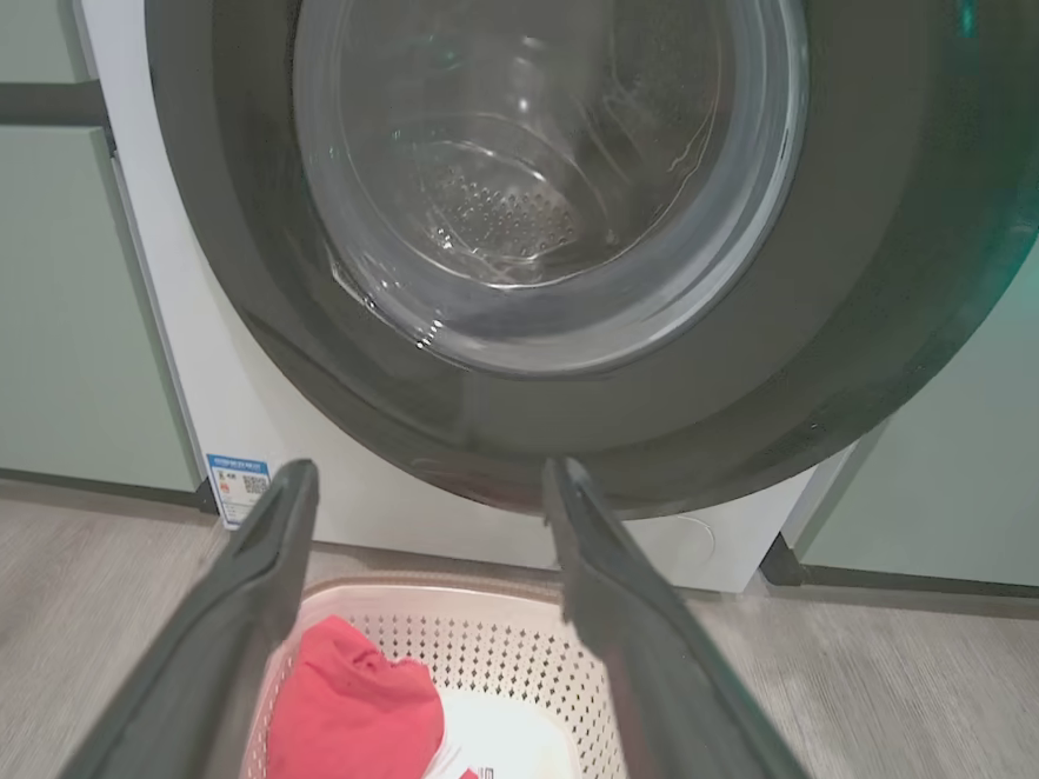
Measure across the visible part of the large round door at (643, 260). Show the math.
Physical size ≈ 52.4 cm
Endpoints: (210, 260), (1024, 260)
Size in pixels = 1024 - 210 = 814 px
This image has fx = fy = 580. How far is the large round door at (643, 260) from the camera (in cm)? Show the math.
Depth = focal length × physical size / size in pixels = 580 × 52.4 / 814 = 37.3 cm
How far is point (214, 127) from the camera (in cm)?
38.9
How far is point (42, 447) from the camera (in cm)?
64.4
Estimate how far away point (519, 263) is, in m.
0.460
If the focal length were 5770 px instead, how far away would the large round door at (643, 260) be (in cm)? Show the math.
Depth = focal length × physical size / size in pixels = 5770 × 52.4 / 814 = 371.4 cm
